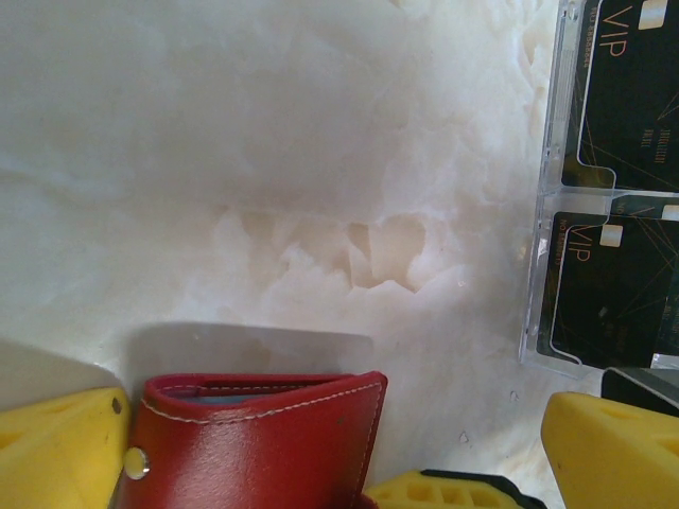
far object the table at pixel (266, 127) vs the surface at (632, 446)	The table at pixel (266, 127).
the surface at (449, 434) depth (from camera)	0.20 meters.
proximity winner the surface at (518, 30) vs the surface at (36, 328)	The surface at (36, 328).
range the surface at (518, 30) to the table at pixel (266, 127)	0.12 meters.
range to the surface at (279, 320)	0.12 meters.
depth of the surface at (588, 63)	0.19 meters.
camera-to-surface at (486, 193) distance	0.18 meters.
